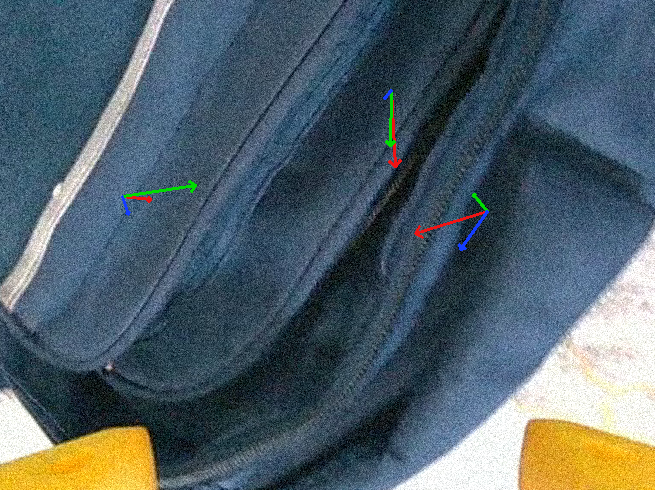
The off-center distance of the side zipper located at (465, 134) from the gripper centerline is 3.2 cm to the right.
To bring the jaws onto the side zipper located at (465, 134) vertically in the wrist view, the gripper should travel 1.7 cm up.
